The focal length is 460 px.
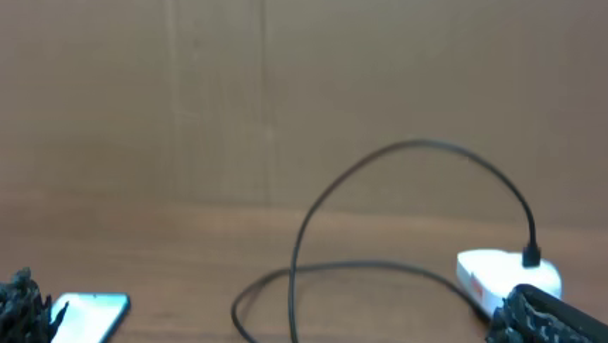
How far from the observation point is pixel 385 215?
64.5cm

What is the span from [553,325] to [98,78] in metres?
0.704

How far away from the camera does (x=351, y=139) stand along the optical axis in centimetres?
62.7

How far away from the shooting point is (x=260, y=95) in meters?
0.631

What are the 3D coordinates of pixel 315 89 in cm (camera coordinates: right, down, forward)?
(1.5, -11.1, 61.4)

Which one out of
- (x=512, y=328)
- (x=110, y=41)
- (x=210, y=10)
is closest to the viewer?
(x=512, y=328)

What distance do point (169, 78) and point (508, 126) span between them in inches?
18.19

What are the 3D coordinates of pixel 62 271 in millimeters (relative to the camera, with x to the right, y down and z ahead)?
(-279, 116, 525)

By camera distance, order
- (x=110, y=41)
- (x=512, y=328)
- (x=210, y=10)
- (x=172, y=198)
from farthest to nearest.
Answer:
(x=172, y=198) → (x=110, y=41) → (x=210, y=10) → (x=512, y=328)

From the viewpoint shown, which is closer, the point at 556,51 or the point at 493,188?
the point at 556,51

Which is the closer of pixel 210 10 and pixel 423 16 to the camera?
pixel 423 16

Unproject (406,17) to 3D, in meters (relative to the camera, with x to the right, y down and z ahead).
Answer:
(0.128, -0.191, 0.562)

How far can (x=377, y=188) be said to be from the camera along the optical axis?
0.644m

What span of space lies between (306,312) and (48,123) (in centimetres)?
53.1

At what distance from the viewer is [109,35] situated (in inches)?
25.31

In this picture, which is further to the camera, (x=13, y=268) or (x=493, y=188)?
(x=493, y=188)

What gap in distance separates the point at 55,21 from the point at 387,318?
61.2 cm

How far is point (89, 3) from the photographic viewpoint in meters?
0.633

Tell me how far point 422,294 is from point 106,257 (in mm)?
368

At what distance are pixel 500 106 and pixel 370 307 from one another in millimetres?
303

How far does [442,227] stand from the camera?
23.87 inches

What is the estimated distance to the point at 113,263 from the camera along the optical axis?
543mm

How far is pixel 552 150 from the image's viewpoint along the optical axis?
1.914 ft
